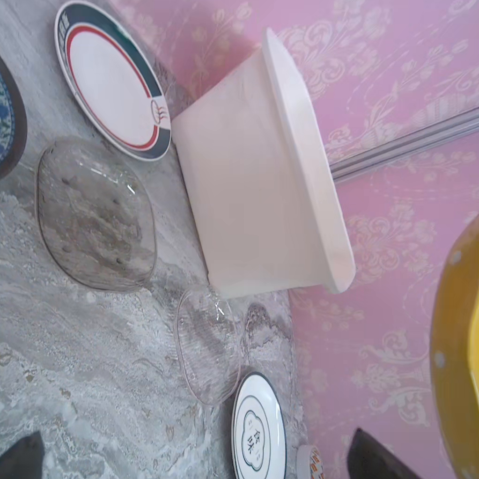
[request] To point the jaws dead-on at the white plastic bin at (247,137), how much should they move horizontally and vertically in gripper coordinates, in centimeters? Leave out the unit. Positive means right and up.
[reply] (7.6, 4.6)
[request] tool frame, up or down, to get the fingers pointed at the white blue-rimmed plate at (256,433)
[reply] down
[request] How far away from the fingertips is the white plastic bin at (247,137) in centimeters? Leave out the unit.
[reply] 40.5
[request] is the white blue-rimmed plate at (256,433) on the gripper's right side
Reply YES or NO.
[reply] YES
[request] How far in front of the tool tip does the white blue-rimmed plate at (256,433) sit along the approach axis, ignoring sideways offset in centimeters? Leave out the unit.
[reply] 27.0
